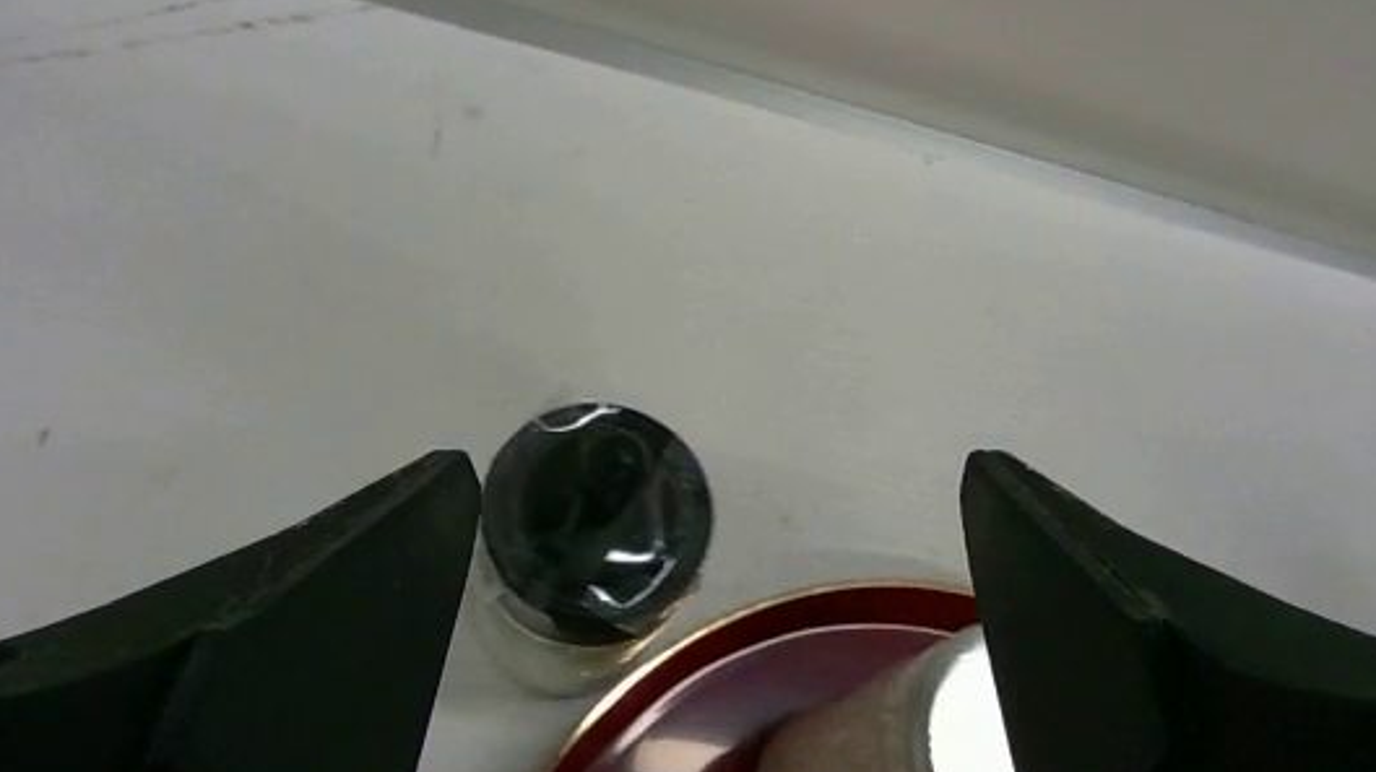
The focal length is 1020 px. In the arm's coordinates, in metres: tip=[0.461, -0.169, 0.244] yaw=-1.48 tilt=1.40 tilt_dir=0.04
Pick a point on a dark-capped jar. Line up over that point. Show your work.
Dark-capped jar: pixel (594, 531)
Spot straight below the gripper: (550, 731)
Gap right in the picture ≈ -0.003 m
Gap up in the picture ≈ 0.030 m
Picture right, in the arm's axes = (cos(yaw), sin(yaw)) = (cos(-1.48), sin(-1.48)) = (0.091, -0.996)
Picture up, in the arm's axes = (-sin(yaw), cos(yaw)) = (0.996, 0.091)
Move = gap right × picture right + gap up × picture up = -0.003 × (0.091, -0.996) + 0.030 × (0.996, 0.091) = (0.030, 0.006) m
Goal = tip + move = (0.461, -0.169) + (0.030, 0.006) = (0.491, -0.163) m
Distance to move = √(0.030² + 0.006²) = 0.031 m
Already lined up (within 0.02 m)? 0.031 ≥ 0.02, so no
